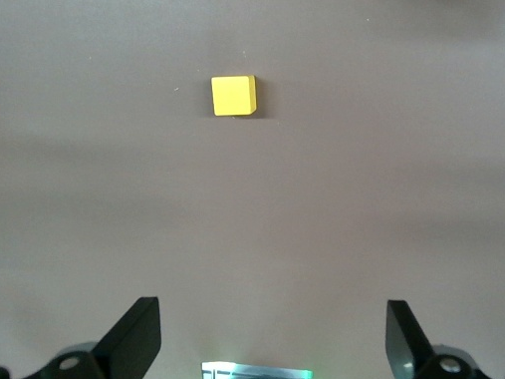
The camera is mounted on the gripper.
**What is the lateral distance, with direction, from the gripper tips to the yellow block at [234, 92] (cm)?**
Left 7.4 cm.

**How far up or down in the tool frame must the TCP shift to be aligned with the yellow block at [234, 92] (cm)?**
Up 12.0 cm.

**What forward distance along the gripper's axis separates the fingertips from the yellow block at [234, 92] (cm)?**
35.7 cm.

